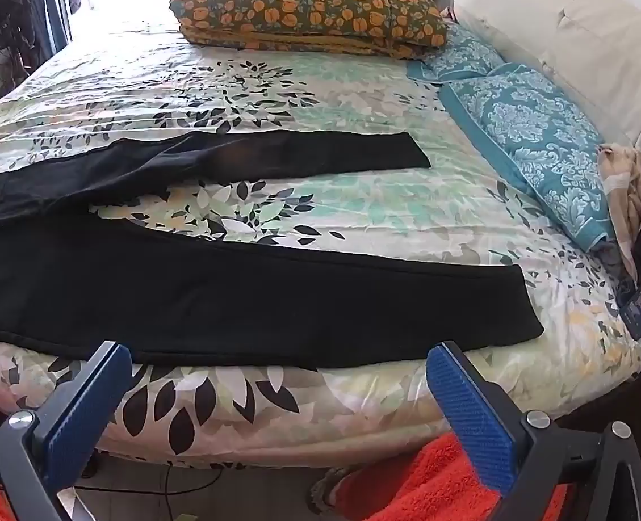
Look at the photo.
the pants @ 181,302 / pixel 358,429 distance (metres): 0.26
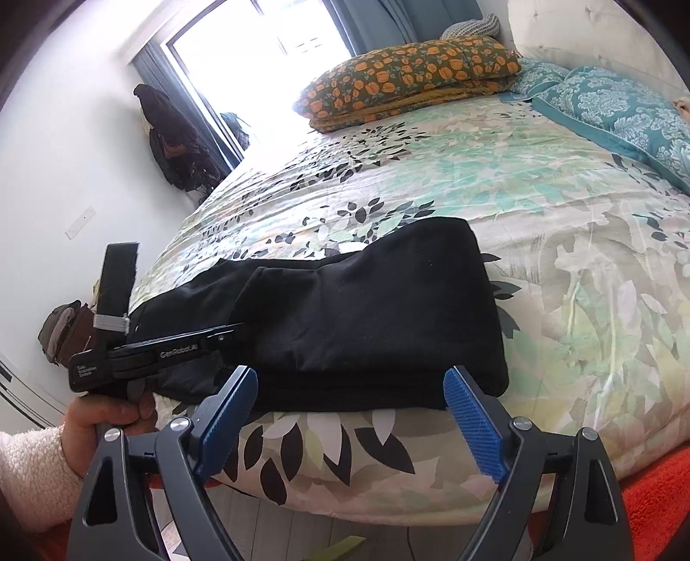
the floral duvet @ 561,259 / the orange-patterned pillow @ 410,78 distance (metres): 0.93
